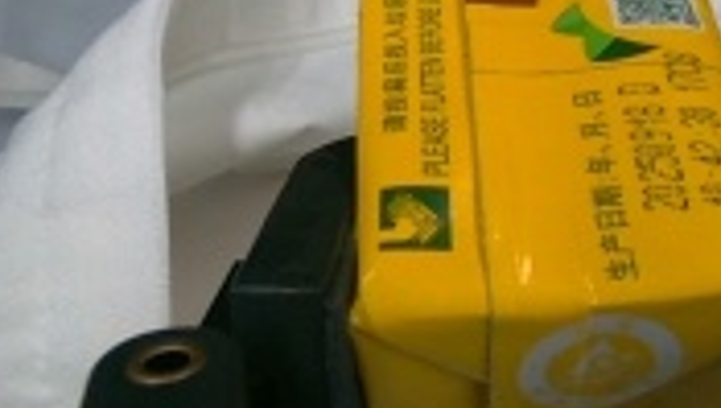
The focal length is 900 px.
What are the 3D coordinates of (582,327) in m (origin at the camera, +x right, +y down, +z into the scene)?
(0.016, 0.009, 0.063)

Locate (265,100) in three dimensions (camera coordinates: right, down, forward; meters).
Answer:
(-0.021, -0.024, 0.212)

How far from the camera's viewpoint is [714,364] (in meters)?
0.068

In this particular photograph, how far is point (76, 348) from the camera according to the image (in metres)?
0.162

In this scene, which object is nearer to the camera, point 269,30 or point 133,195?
point 133,195

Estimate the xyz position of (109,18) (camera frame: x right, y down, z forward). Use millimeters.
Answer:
(-84, -63, 313)

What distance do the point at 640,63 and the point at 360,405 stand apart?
3.7 cm

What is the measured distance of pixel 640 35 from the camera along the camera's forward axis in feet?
0.255

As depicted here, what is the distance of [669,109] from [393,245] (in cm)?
2.6

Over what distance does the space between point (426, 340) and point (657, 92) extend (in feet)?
0.094

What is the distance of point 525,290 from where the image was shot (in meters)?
0.062

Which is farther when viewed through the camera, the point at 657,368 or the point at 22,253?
the point at 22,253

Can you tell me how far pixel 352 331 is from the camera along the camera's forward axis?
6.9cm

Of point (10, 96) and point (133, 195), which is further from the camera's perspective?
point (10, 96)

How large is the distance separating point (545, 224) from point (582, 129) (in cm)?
1.0

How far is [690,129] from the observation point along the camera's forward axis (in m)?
0.070

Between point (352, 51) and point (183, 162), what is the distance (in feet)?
0.201

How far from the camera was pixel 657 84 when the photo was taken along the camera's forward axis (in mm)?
73

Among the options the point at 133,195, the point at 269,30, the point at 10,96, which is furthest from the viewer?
the point at 10,96

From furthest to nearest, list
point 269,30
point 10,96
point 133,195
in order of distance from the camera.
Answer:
point 10,96 > point 269,30 > point 133,195

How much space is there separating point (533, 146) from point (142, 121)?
11.9 centimetres

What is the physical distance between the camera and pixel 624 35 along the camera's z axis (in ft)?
0.255

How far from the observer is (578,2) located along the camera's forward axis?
0.266 ft
